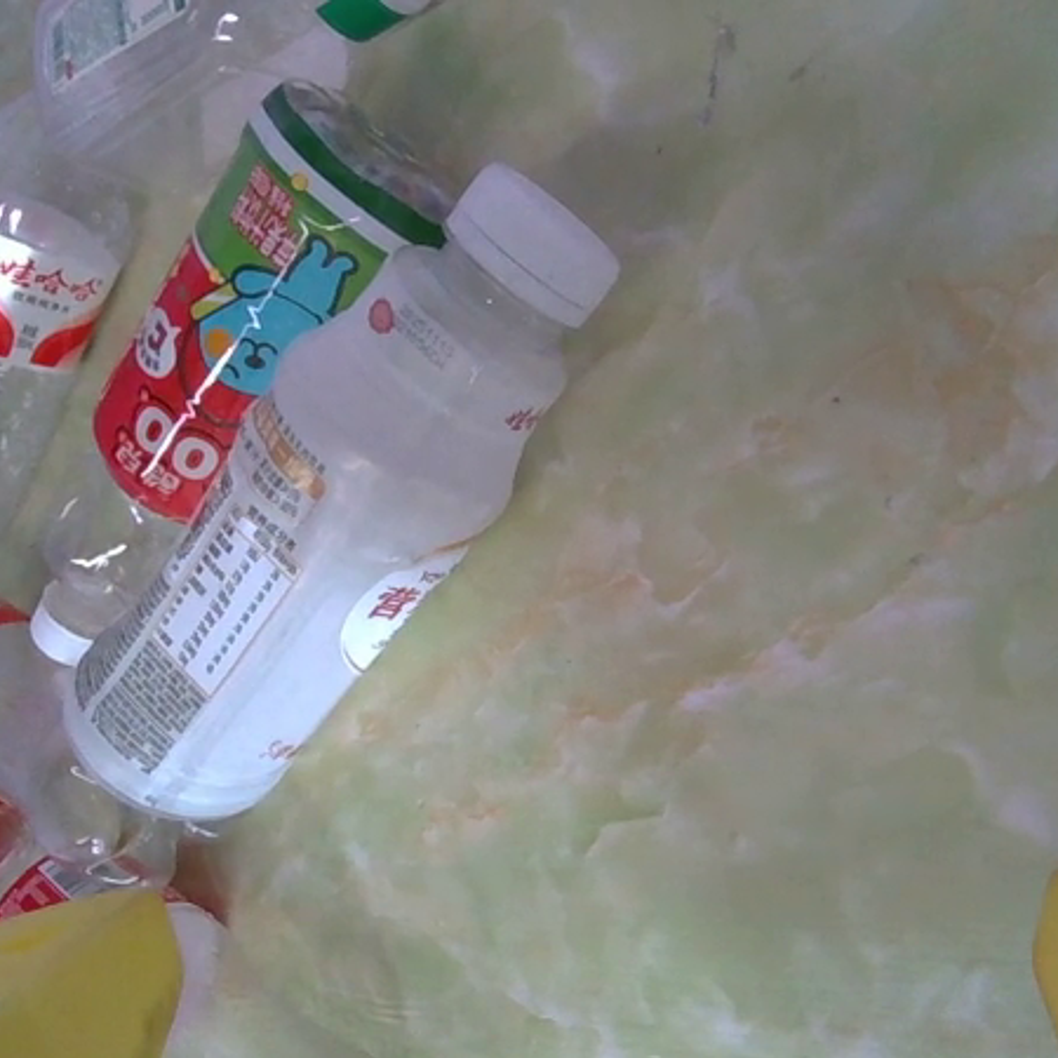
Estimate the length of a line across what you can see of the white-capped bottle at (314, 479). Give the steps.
Actual span ≈ 6.1 cm
Opposite edges: (247, 424), (437, 582)
Span in the image = √((437 - 247)² + (582 - 424)²) = 247 px
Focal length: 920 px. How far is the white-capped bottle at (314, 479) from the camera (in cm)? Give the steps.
Depth = focal length · actual span / span in the image = 920 · 6.1 / 247 = 22.7 cm
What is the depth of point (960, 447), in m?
0.20
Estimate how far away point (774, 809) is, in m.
0.22
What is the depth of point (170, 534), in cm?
28.9
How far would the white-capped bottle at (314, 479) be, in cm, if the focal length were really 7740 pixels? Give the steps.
Depth = focal length · actual span / span in the image = 7740 · 6.1 / 247 = 191.1 cm
